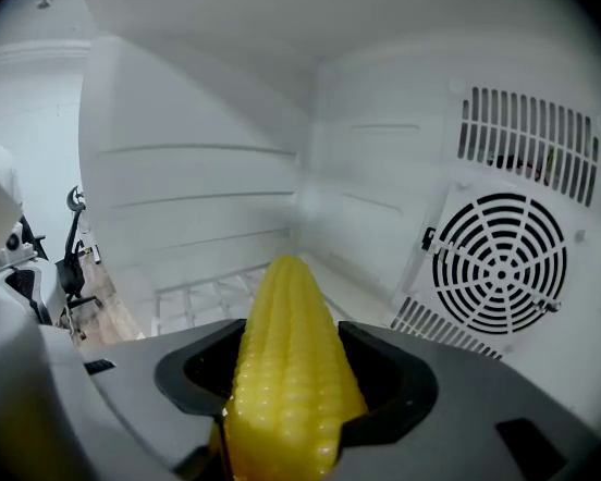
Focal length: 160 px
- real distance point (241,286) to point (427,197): 15.7 cm
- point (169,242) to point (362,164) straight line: 16.1 cm
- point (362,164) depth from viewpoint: 11.0 cm
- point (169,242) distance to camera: 11.1 cm
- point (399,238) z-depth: 10.0 cm
